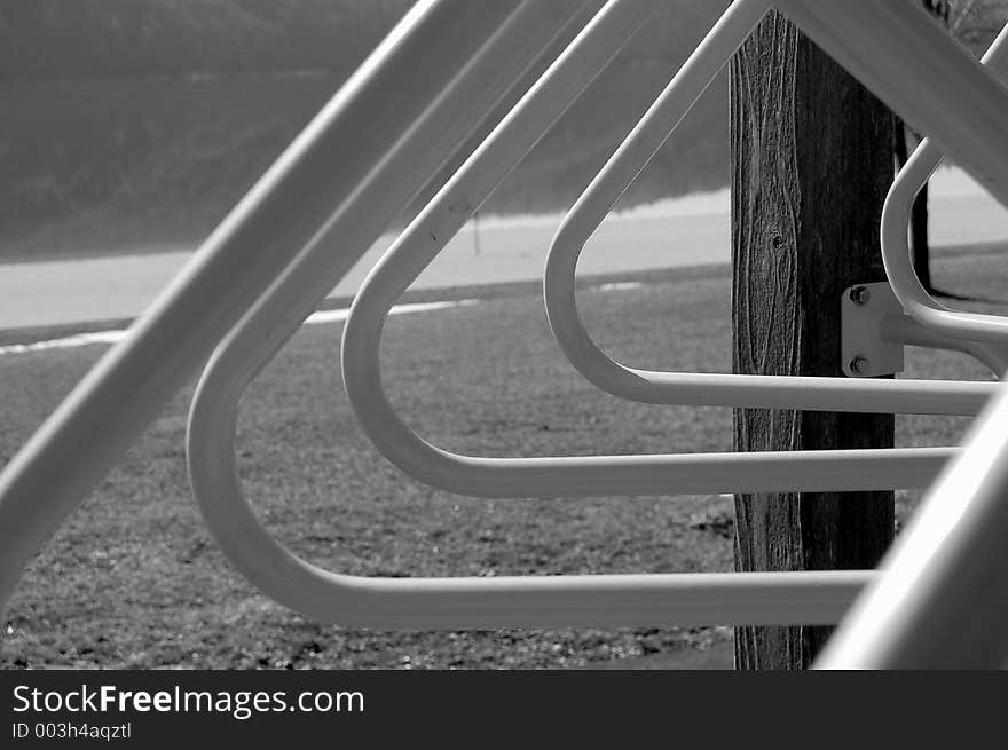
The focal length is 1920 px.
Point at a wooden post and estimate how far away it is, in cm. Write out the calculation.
Position in the image: (800, 297)
Edges: (800, 36), (800, 668)
Size in the image = 668 - 36 = 632 px
Actual size: about 65.7 cm
Distance = focal length * actual size / size in the image = 1920 * 65.7 / 632 = 199.6 cm
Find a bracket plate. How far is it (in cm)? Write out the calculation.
Position in the image: (868, 331)
Edges: (866, 284), (871, 377)
Size in the image = sqrt((871 - 866)^2 + (377 - 284)^2) = 93 px
Actual size: about 9.5 cm
Distance = focal length * actual size / size in the image = 1920 * 9.5 / 93 = 196.1 cm
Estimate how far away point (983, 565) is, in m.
0.846
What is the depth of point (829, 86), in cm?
195.7
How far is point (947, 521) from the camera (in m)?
0.851
